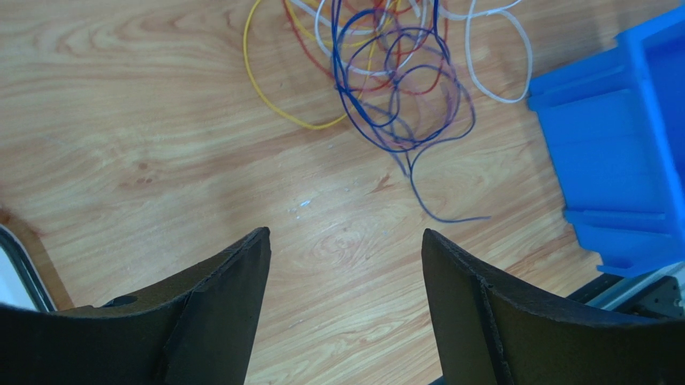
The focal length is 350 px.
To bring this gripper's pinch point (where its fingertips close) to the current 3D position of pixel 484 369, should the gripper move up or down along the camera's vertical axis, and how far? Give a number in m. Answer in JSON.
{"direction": "down", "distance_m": 0.022}

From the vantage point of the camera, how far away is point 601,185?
0.340m

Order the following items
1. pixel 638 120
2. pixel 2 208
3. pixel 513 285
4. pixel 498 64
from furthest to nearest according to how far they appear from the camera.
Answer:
pixel 498 64 > pixel 638 120 > pixel 2 208 > pixel 513 285

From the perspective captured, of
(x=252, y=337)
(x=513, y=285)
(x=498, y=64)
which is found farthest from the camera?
(x=498, y=64)

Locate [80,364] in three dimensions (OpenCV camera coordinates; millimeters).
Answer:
(-37, 24, 48)

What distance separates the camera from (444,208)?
0.344m

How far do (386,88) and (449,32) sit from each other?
3.70 inches

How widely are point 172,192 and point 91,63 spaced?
0.343 ft

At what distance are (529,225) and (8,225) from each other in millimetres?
453

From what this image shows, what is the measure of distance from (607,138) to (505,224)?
12.2 cm

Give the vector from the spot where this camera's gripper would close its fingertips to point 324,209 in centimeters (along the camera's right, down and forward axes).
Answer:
(-1.9, -0.7, 15.3)

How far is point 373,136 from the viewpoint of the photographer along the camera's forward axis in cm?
31.7

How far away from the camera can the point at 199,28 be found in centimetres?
26.6

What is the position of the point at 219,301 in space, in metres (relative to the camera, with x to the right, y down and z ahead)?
(-0.033, 0.028, 0.090)

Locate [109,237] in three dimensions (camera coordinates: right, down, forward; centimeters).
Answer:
(-17.1, 3.0, 24.8)

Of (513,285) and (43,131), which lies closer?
(513,285)

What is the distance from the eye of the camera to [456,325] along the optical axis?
101 millimetres

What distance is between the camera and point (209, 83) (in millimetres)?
269

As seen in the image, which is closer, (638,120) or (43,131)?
(43,131)

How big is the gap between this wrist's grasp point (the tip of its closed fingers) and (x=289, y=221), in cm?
15.1

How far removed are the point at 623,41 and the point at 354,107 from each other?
8.63 inches

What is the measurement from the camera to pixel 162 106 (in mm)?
258

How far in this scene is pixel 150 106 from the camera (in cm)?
25.6

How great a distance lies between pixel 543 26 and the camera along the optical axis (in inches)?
15.21

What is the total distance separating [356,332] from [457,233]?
0.456ft

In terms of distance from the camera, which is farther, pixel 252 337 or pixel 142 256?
pixel 142 256

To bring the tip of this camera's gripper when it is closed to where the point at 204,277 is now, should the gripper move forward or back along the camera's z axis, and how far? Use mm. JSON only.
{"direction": "back", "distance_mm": 58}
